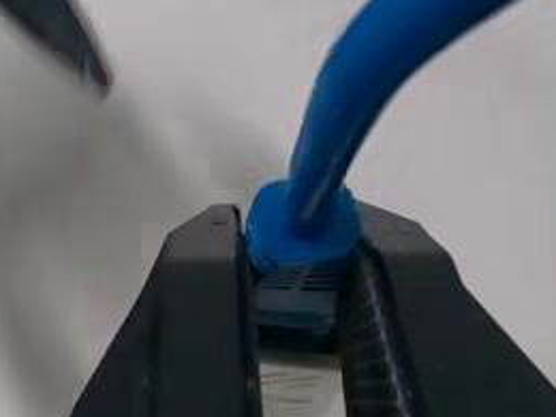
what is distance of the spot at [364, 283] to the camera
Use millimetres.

80 mm

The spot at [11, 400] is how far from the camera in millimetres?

223 mm

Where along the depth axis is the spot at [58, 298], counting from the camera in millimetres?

237 mm

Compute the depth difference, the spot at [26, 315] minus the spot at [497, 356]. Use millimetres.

165 mm

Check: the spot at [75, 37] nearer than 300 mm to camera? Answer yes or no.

Yes

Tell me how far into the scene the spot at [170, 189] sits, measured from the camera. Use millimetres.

247 mm

